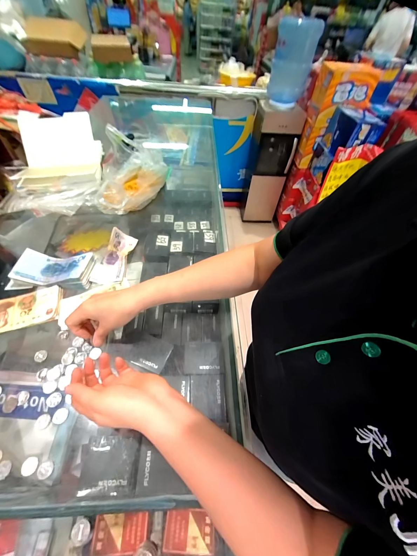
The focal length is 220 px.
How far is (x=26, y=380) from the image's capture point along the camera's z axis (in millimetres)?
450

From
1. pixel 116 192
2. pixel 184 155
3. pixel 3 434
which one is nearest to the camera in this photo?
pixel 3 434

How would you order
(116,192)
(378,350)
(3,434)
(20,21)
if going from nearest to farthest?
(378,350), (3,434), (116,192), (20,21)

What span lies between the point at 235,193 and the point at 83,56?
1723mm

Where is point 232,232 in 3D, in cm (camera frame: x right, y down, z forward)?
(23.3, -43.4, 209.5)

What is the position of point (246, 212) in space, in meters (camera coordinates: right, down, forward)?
(0.349, -0.604, 2.011)

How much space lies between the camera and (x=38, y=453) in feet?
1.26

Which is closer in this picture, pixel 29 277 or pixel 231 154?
pixel 29 277

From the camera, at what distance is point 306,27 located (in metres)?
1.17

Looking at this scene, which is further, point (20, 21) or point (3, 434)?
point (20, 21)

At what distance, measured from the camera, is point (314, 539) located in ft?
0.65

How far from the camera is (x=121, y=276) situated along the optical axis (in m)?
0.45

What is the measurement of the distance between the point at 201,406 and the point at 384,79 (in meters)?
1.90

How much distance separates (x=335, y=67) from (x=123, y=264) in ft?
5.34

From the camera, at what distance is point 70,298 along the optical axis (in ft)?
1.38

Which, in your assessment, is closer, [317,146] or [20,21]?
[317,146]

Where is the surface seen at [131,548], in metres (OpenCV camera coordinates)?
(-0.122, 0.429, 0.347)

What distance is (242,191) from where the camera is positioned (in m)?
2.21

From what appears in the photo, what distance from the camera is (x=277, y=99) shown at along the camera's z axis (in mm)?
1554

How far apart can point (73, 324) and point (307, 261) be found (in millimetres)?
348

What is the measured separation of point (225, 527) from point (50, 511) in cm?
20.4

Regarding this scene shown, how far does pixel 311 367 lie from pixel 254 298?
116mm

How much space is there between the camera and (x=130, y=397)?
244 mm
